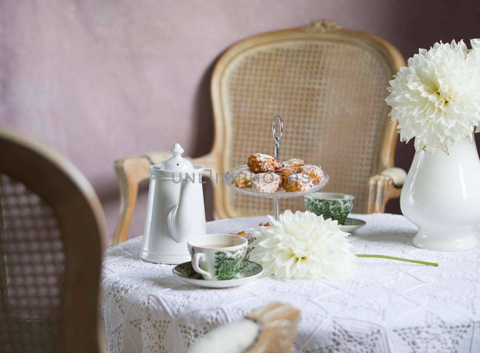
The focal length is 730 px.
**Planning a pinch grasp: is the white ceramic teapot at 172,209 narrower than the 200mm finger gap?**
Yes

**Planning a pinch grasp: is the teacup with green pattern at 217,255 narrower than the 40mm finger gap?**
No

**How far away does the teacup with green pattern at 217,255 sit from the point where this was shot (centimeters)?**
112.9cm

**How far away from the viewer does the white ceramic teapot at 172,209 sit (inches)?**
50.0in

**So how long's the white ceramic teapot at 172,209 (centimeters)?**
20.8cm

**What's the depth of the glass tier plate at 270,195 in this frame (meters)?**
1.364m

